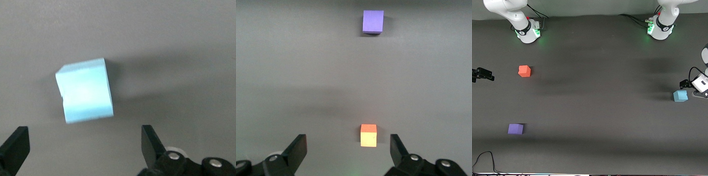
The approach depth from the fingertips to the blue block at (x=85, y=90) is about 6 cm.
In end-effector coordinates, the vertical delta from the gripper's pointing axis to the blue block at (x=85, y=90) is 3 cm up.
